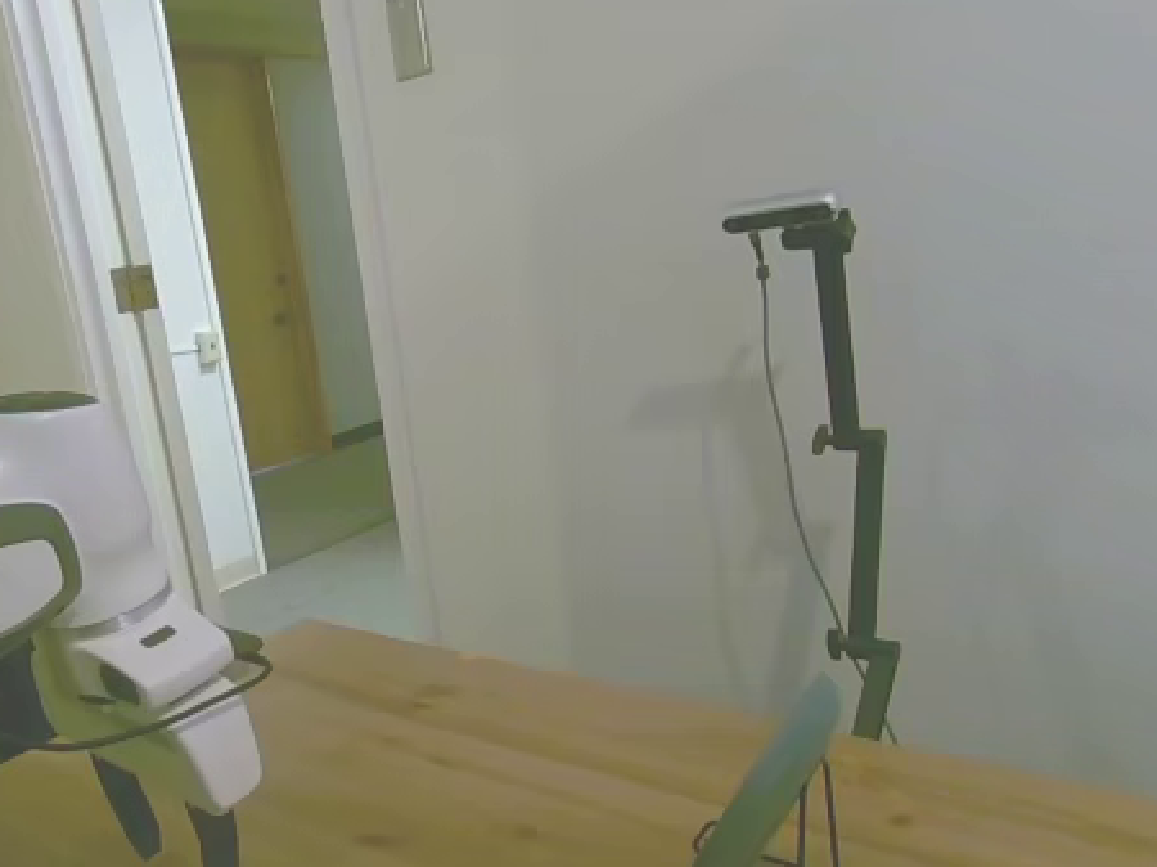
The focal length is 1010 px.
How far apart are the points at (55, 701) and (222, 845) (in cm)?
15.7
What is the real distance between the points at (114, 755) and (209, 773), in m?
0.113
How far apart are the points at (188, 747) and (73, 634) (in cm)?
9.6
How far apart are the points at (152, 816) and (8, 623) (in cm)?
26.0
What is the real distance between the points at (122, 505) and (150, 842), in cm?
28.5
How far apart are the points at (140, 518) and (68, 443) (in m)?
0.064
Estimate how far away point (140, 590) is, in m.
0.607
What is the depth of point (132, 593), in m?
0.603
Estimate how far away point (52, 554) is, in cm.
54.6
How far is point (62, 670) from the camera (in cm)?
60.9
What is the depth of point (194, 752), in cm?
58.5
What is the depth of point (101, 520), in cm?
58.0
